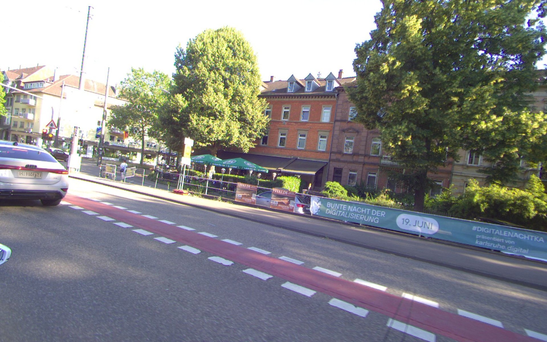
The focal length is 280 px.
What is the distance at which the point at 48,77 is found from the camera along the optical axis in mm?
66707

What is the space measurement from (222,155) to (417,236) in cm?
3330

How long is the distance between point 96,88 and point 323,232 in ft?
238

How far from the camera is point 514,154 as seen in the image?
429 inches

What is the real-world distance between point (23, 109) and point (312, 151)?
63.8 m

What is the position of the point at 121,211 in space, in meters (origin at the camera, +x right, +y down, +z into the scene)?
(-4.50, 0.91, 8.25)

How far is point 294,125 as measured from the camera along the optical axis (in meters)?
36.2

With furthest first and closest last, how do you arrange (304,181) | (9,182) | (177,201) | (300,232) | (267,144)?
1. (267,144)
2. (304,181)
3. (177,201)
4. (300,232)
5. (9,182)

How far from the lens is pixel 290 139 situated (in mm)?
36392

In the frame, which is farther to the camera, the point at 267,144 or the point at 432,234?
the point at 267,144

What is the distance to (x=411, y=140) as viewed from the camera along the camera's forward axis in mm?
12460

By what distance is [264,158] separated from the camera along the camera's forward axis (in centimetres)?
3738

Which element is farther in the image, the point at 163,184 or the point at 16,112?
the point at 16,112

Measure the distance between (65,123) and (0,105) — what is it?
427 inches

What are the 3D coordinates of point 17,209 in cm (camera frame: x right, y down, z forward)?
(-601, 70, 657)

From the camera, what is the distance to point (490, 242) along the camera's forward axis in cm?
861

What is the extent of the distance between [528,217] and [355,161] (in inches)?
620

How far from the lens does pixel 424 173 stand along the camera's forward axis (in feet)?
55.8

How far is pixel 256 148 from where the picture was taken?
1530 inches

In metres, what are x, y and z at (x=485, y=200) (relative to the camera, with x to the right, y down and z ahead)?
(15.28, 1.51, 20.38)

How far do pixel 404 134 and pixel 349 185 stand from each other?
19.8 m

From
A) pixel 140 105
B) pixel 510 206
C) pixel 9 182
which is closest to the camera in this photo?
pixel 9 182

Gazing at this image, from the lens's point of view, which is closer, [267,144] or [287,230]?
[287,230]
